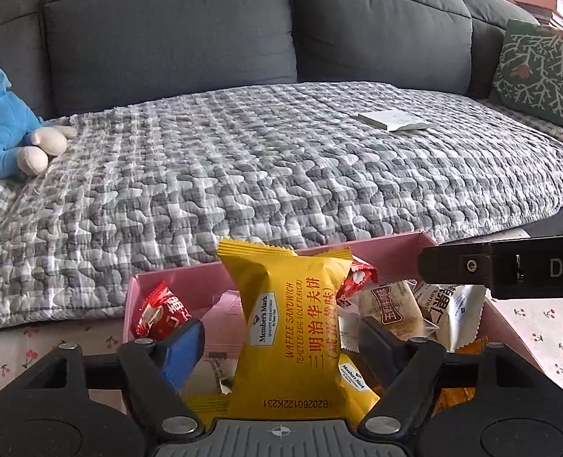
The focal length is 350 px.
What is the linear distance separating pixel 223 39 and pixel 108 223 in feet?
1.790

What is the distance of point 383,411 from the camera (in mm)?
64

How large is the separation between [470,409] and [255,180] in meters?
0.297

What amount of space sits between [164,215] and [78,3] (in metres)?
0.626

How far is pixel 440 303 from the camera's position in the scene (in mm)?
215

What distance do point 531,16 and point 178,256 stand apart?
1.585 metres

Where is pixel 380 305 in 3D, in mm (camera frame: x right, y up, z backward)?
(64, -49, -213)

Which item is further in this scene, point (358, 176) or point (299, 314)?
point (358, 176)

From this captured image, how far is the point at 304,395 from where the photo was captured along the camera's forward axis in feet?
0.373

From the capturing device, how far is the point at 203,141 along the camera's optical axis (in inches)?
17.23

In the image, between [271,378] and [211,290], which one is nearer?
[271,378]

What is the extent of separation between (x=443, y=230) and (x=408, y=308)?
0.169 m

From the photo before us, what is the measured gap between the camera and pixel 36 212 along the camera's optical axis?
303 mm

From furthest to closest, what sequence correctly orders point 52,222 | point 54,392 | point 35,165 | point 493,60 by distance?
1. point 493,60
2. point 35,165
3. point 52,222
4. point 54,392

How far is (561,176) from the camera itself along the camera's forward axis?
461mm

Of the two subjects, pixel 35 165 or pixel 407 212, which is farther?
pixel 35 165

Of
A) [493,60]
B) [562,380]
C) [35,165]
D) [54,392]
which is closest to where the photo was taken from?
[54,392]

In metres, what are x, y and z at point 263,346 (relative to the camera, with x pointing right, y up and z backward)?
(-0.007, -0.044, -0.125)

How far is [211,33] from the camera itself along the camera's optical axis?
64.5cm

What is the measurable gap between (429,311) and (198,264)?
17.1cm

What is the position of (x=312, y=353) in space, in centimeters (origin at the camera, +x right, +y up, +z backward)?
(1.1, -4.6, -12.1)

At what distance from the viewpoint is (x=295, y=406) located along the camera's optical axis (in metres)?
0.112

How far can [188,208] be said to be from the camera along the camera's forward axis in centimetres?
30.4
